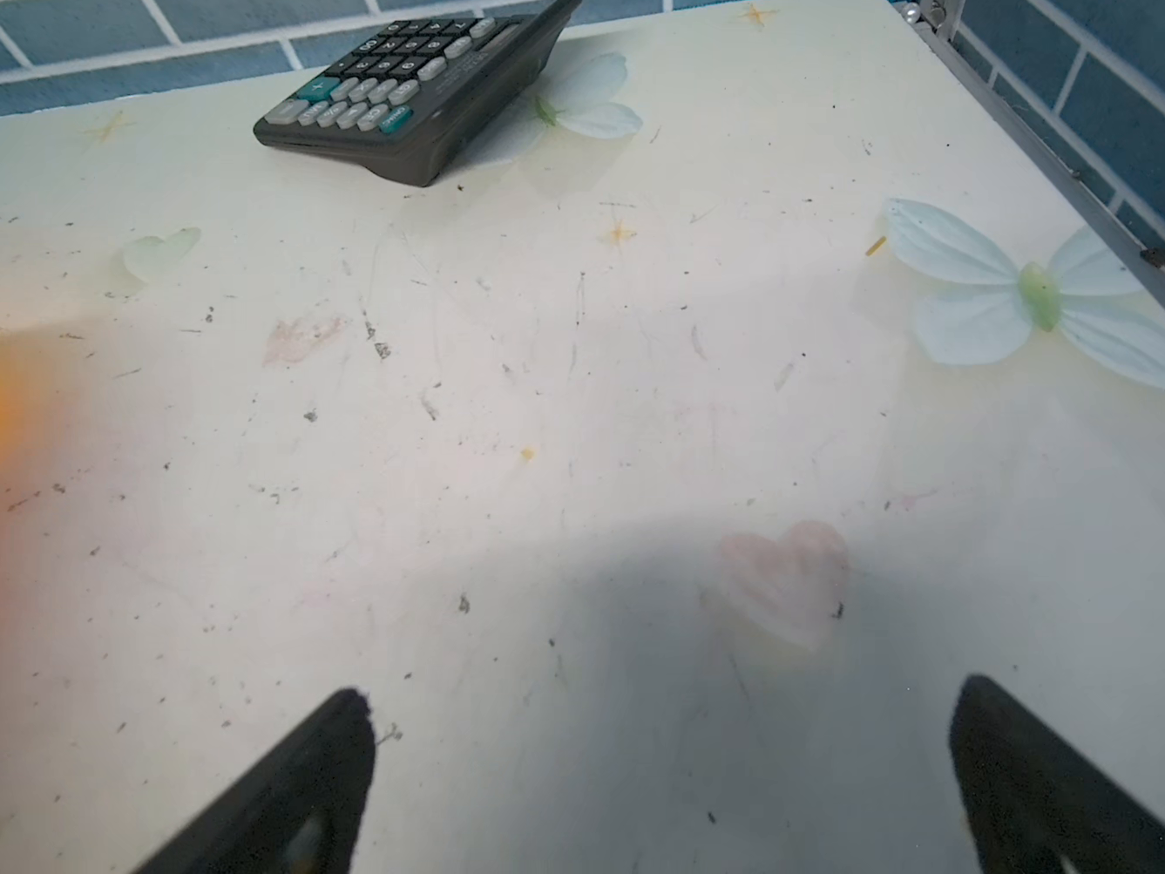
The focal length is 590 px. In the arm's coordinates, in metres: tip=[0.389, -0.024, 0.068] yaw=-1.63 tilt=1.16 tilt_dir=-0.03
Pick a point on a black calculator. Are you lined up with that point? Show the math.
Black calculator: at (418, 91)
Spot straight below the gripper: (668, 765)
Error right in the image ~ -0.118 m
Error up in the image ~ 0.262 m
Image right, in the arm's axes = (cos(yaw), sin(yaw)) = (cos(-1.63), sin(-1.63)) = (-0.059, -0.998)
Image up, in the arm's axes = (-sin(yaw), cos(yaw)) = (0.998, -0.059)
Move = error right * image right + error up * image up = -0.118 * (-0.059, -0.998) + 0.262 * (0.998, -0.059) = (0.268, 0.102) m
Goal = tip + move = (0.389, -0.024) + (0.268, 0.102) = (0.657, 0.078) m
Length of the move = sqrt(0.268**2 + 0.102**2) = 0.287 m
Lined up (within 0.02 m)? 0.287 >= 0.02, so no
